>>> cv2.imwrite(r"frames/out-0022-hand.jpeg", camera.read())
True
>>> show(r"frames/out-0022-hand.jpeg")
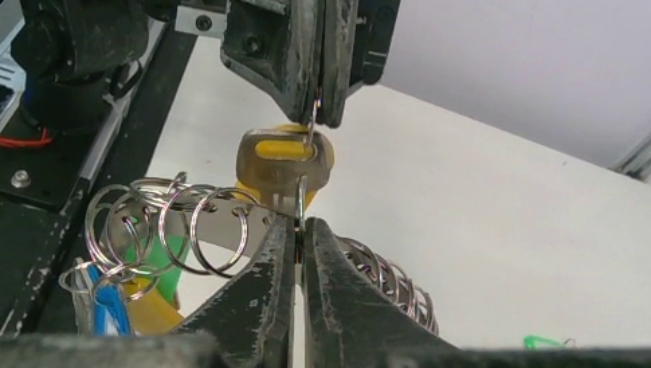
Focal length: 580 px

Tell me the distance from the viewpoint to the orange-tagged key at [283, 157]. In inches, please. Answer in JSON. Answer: {"result_in": 5.5}
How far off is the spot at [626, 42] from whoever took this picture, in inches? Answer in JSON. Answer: {"result_in": 30.4}
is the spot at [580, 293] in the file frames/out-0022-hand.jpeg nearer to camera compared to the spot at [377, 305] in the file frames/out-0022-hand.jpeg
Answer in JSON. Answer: {"result": false}
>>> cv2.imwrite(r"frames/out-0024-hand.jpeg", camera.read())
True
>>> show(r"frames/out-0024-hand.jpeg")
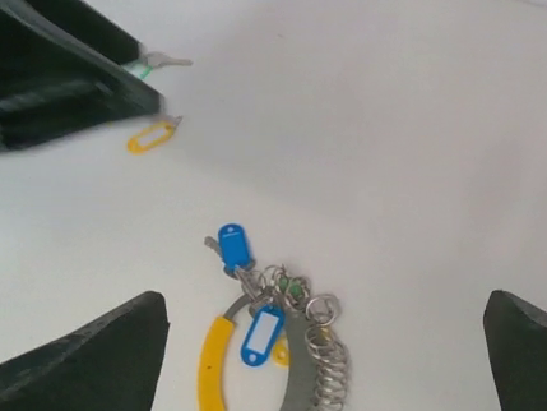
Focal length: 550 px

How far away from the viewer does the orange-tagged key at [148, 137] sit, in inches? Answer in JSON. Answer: {"result_in": 22.1}
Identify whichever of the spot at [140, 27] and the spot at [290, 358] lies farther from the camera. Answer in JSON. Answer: {"result": "spot at [140, 27]"}
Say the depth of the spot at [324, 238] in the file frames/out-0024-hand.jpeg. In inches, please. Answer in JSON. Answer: {"result_in": 18.4}
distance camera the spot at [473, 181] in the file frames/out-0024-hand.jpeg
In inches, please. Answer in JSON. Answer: {"result_in": 19.0}
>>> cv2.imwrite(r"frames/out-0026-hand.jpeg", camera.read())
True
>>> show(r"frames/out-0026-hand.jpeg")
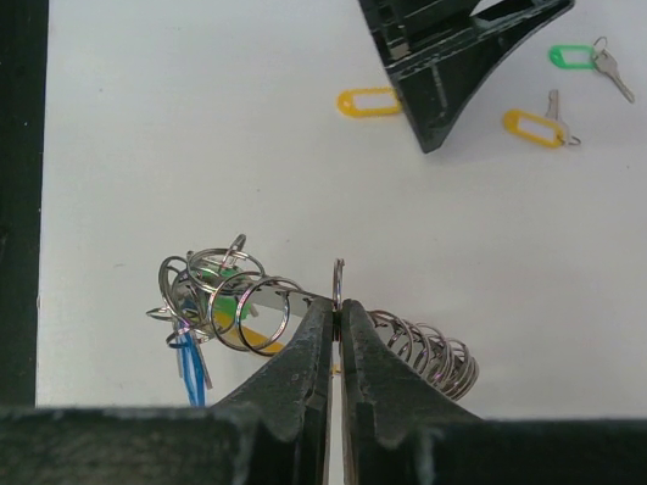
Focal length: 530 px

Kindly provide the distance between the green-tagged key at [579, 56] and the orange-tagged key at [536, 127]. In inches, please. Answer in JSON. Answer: {"result_in": 3.9}
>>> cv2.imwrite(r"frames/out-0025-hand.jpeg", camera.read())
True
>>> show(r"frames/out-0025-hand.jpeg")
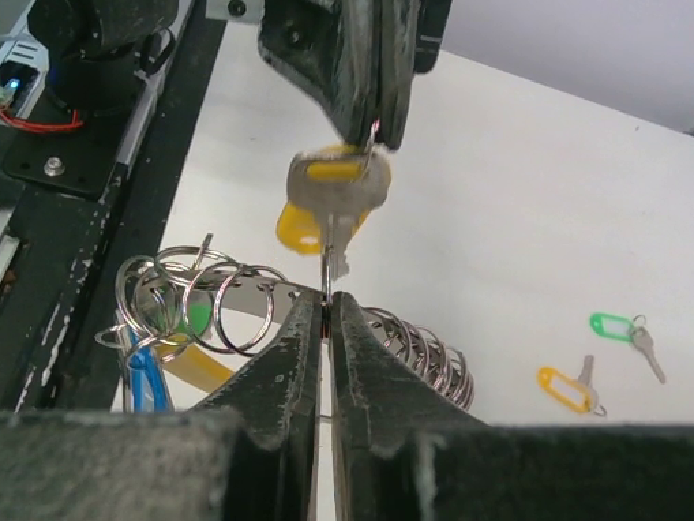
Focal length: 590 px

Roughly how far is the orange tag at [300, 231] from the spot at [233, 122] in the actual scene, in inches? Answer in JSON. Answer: {"result_in": 16.0}
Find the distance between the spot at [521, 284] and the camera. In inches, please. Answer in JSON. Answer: {"result_in": 20.8}
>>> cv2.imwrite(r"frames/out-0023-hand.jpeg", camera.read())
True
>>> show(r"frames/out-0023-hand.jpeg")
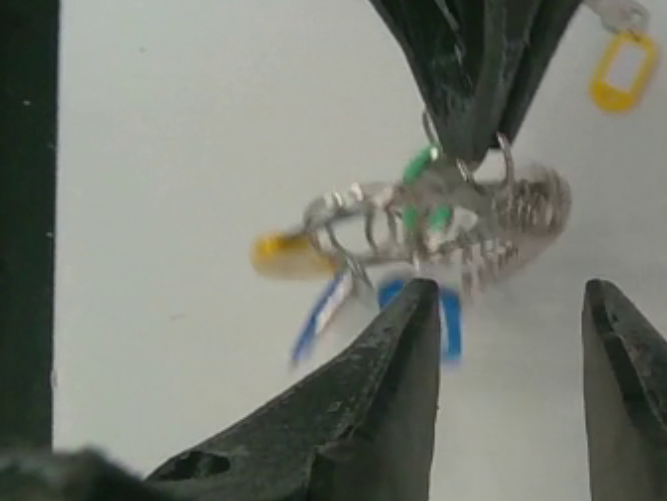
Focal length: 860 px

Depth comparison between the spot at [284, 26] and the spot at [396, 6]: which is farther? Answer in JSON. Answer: {"result": "spot at [284, 26]"}
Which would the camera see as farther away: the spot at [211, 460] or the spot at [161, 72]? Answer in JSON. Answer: {"result": "spot at [161, 72]"}
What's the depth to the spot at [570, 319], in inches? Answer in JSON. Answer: {"result_in": 13.0}
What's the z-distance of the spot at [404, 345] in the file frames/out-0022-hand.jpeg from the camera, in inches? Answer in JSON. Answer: {"result_in": 2.9}
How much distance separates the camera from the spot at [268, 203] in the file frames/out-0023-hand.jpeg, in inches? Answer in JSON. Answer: {"result_in": 13.6}
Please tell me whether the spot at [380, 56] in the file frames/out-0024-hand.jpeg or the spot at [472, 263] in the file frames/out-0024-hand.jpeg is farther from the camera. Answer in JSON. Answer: {"result": "spot at [380, 56] in the file frames/out-0024-hand.jpeg"}
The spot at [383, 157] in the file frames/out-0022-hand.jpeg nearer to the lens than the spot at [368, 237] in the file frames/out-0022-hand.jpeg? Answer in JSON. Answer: {"result": false}
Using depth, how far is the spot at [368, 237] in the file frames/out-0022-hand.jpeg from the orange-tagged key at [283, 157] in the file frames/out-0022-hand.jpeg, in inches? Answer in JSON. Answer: {"result_in": 17.0}
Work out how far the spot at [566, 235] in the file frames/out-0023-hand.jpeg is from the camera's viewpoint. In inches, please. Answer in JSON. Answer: {"result_in": 13.6}
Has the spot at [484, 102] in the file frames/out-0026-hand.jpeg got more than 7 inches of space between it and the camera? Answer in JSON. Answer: {"result": true}
